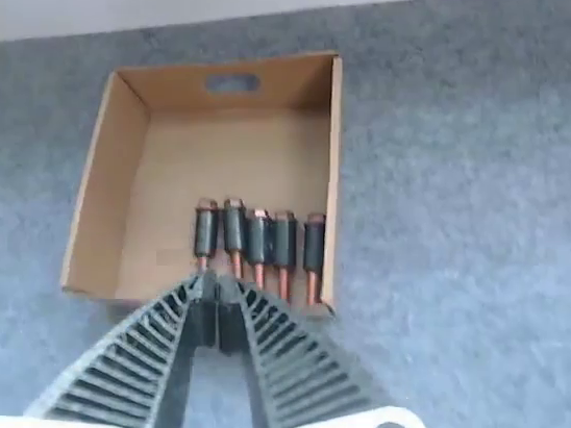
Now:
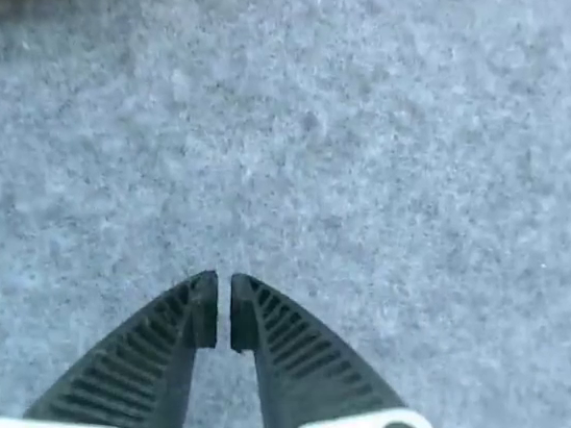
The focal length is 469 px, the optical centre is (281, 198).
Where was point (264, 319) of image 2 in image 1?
on the gripper
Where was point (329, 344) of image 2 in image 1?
on the gripper
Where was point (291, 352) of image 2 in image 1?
on the gripper
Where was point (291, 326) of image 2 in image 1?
on the gripper
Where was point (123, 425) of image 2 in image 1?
on the gripper
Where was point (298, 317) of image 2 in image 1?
on the gripper
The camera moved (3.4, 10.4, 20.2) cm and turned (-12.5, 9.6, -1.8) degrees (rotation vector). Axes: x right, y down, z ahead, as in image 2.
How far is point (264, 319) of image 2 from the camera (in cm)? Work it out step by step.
Same point in image 1: it moves with the camera, so can't triangulate
Depth ≈ 10.7 cm
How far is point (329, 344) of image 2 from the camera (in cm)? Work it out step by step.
Same point in image 1: it moves with the camera, so can't triangulate
Depth ≈ 9.8 cm
